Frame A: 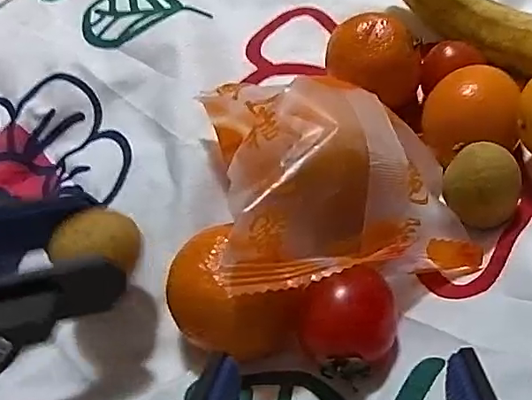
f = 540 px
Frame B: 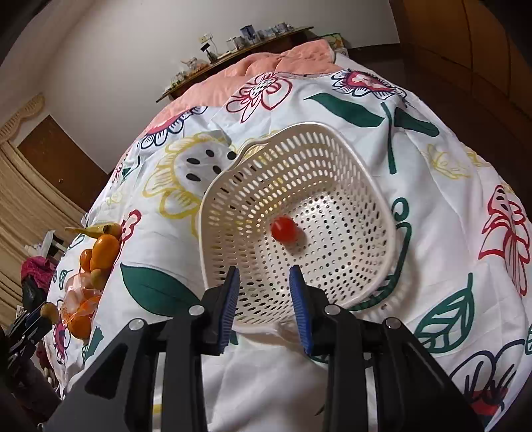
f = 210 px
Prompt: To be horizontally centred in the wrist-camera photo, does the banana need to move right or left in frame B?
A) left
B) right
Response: B

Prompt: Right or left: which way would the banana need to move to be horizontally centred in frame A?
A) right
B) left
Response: B

